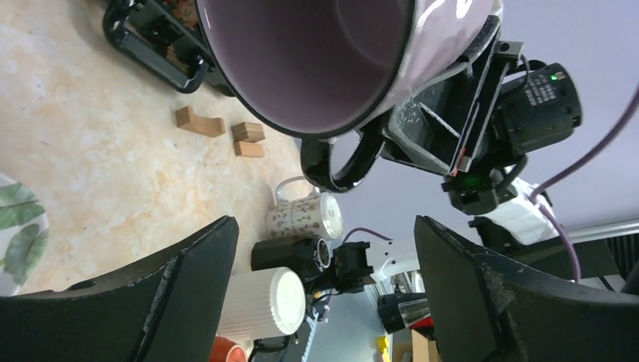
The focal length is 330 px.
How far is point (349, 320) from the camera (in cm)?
82.0
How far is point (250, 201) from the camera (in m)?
0.571
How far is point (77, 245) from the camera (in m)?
0.297
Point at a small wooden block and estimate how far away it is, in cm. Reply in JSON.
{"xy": [247, 148], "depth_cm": 58.5}
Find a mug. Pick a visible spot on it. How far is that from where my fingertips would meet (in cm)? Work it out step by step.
Where the fingertips would meet: pixel (324, 223), depth ≈ 14.9 cm
Mug: pixel (307, 216), depth ≈ 57.0 cm
Forward = object depth - fingertip depth = 57.0 - 14.9 = 42.1 cm
Right of the fingertips ≈ -3.1 cm
Down from the fingertips ≈ 4.3 cm
Total distance = √(forward² + right² + down²) = √(42.1² + (-3.1)² + 4.3²) = 42.4 cm
